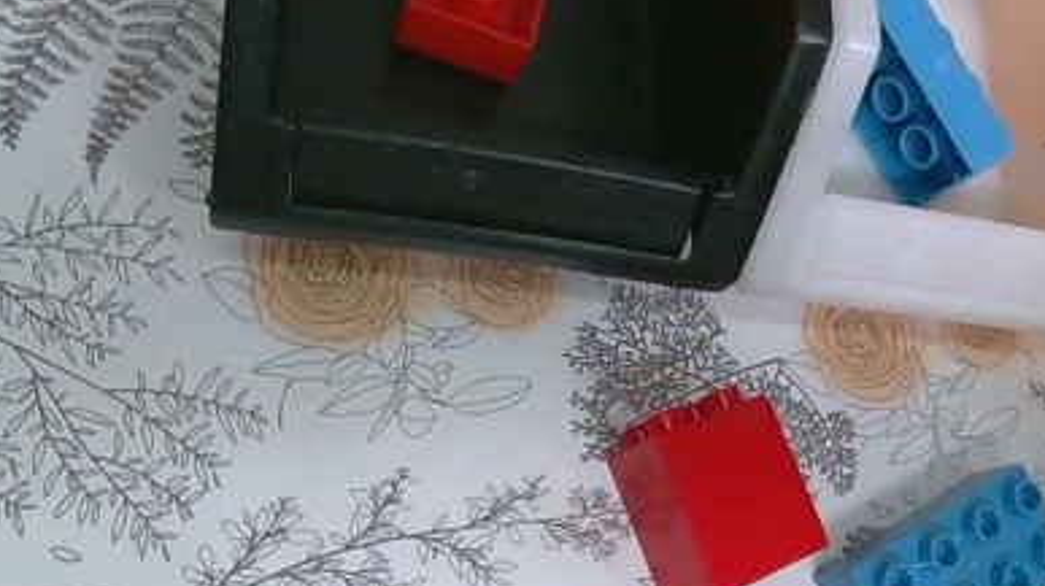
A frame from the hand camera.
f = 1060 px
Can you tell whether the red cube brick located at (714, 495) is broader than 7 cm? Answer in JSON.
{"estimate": false}
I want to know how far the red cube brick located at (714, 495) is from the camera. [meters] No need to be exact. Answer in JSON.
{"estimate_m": 0.24}
